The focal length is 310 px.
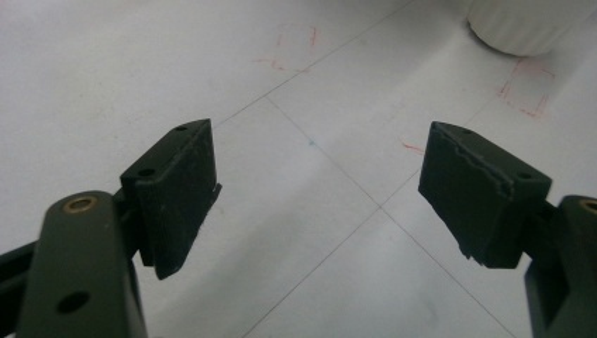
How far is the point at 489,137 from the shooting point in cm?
17.6

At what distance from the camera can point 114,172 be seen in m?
0.155

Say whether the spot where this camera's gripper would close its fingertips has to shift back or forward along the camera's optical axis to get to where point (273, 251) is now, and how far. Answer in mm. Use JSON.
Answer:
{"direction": "forward", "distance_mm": 34}

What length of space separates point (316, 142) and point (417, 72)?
0.286 ft

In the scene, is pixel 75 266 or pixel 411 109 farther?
pixel 411 109

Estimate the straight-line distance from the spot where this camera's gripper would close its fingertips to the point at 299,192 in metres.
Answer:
0.051

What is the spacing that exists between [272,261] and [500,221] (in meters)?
0.095

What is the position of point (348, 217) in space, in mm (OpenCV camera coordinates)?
(24, 24, 150)

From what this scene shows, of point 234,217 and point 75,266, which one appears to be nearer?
point 75,266

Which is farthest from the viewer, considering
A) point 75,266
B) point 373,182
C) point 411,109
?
point 411,109

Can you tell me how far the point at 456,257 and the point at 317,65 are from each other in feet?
0.443

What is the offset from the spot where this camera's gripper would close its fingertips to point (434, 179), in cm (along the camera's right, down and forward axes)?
(3.9, 0.8, -1.0)

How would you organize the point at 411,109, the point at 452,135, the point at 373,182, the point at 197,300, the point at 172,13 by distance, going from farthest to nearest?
1. the point at 172,13
2. the point at 411,109
3. the point at 373,182
4. the point at 197,300
5. the point at 452,135

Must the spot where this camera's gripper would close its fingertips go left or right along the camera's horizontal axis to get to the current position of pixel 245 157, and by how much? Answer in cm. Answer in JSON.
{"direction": "left", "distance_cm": 3.3}

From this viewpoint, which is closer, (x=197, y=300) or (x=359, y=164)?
(x=197, y=300)

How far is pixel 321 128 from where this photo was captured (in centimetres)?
17.4

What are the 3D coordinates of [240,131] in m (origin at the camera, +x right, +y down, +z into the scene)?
(-0.033, -0.021, 0.170)

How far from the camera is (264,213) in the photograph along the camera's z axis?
0.149 metres

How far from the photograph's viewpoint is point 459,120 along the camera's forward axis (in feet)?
0.593

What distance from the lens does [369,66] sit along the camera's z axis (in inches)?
7.75

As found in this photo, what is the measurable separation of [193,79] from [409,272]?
6.30 inches

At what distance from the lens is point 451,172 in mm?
89

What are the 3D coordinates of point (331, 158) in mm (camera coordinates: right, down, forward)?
(18, -6, 165)

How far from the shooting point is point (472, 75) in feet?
0.649

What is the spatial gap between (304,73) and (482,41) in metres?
0.130

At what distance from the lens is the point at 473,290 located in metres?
0.137

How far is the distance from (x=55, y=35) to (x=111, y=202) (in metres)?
0.191
